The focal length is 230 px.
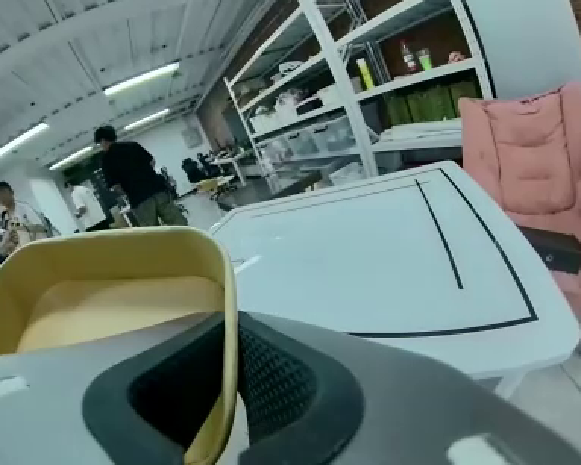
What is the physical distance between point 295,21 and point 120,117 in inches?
193.35

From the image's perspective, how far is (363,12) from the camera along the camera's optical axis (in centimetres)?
160.6

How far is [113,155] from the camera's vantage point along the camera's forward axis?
1833 mm

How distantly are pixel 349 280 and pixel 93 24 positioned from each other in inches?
114.05

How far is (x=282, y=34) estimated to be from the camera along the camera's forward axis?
1797 mm

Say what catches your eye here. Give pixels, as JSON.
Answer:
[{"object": "yellow wall", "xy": [109, 288]}]

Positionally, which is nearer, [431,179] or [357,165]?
[431,179]

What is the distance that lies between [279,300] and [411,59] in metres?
1.732

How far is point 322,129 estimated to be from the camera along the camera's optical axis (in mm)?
2026

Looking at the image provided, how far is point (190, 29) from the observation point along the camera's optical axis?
2415 millimetres

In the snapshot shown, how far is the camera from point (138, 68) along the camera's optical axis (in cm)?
270.4

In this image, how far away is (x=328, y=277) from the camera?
0.426 meters

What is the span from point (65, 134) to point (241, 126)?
408.9cm

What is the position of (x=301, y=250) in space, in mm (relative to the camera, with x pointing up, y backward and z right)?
(-42, -537, 25)

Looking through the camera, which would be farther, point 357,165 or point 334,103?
point 357,165

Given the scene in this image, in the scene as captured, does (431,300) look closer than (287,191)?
Yes

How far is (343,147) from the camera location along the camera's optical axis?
2.072 meters

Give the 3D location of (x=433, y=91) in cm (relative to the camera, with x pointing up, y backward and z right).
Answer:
(95.4, -142.4, 108.7)
